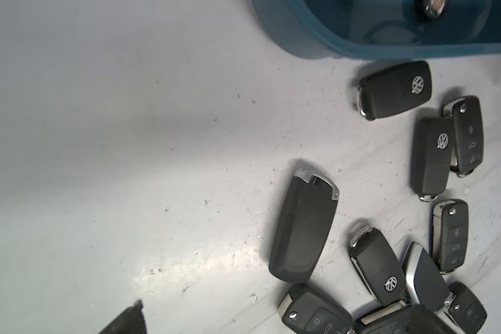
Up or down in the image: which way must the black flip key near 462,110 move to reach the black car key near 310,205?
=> down
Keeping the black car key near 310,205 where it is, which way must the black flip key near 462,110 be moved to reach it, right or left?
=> left
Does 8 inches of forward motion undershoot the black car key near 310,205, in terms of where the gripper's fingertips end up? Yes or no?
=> no
